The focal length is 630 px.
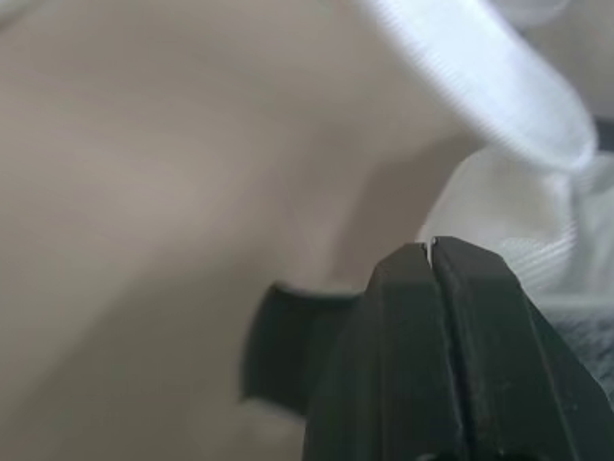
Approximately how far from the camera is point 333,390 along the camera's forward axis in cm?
6.5

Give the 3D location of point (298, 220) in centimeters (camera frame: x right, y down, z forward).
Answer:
(-0.2, -0.3, 16.2)

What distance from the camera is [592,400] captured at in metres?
0.060

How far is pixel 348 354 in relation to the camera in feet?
0.223

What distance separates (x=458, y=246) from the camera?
0.080 m

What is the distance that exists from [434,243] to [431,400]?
28 mm

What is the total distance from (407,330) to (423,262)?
1.6cm

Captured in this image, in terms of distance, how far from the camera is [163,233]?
0.148 metres

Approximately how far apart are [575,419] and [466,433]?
11 millimetres

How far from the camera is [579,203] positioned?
0.327 ft

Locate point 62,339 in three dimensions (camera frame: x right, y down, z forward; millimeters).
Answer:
(-47, 21, 127)

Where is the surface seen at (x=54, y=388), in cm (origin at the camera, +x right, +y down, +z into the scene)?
(-4.7, 2.9, 12.1)

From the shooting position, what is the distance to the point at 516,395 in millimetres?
58

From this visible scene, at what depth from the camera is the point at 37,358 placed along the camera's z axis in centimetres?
12.4

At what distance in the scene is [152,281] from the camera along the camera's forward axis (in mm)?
139
